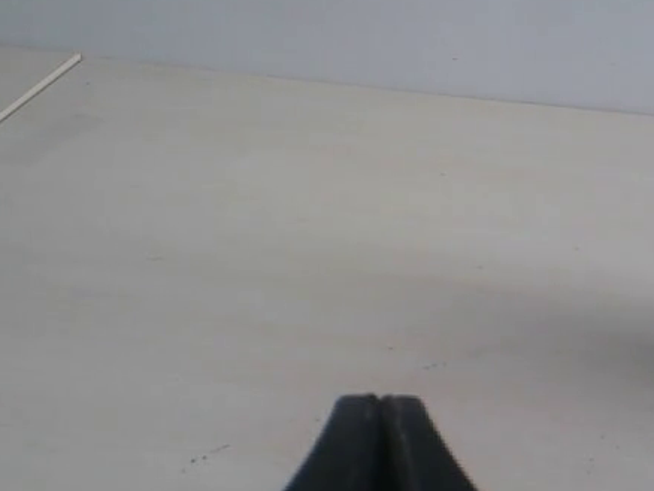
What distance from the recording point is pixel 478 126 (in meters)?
0.610

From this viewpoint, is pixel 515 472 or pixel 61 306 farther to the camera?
pixel 61 306

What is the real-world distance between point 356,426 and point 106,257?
0.371m

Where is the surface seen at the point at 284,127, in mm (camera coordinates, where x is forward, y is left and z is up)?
(598, 34, 95)

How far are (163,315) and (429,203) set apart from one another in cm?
19.9

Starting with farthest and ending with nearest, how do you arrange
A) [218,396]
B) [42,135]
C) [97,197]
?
[42,135]
[97,197]
[218,396]

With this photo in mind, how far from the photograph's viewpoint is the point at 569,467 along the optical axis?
0.321 m

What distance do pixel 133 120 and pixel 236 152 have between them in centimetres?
10.0

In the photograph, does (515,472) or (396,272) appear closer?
(515,472)

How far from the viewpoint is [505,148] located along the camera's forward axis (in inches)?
22.65

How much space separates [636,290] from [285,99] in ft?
1.125

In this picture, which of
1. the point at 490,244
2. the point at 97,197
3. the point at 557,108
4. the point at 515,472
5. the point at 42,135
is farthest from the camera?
the point at 557,108

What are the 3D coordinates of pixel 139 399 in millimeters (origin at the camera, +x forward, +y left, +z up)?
(355, 88, -73)

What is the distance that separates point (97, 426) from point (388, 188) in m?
0.262

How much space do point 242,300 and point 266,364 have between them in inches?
2.13

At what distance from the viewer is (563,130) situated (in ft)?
1.987

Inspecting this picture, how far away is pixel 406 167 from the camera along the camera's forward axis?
54.6cm

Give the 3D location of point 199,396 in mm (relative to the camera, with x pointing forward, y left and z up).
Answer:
(355, 61, -72)

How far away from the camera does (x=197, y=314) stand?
0.406m

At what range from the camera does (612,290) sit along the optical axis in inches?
16.82

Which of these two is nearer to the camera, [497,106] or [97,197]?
[97,197]

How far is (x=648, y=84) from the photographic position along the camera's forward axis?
61.5 centimetres

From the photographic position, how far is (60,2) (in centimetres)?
67.0
